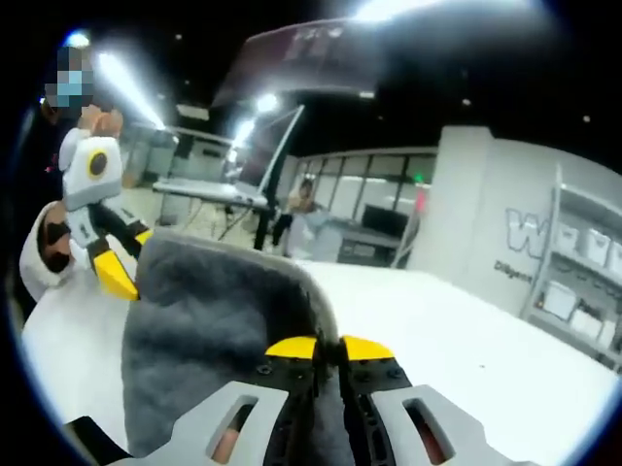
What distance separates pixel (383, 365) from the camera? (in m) ~0.074 meters
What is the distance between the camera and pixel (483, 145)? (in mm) ~1818 millimeters
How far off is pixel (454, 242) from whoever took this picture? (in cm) ~213.7 centimeters
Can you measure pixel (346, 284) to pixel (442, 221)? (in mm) ~2301 millimeters
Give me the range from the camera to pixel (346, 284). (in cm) ~46.9 centimeters
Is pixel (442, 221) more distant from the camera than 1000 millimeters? Yes
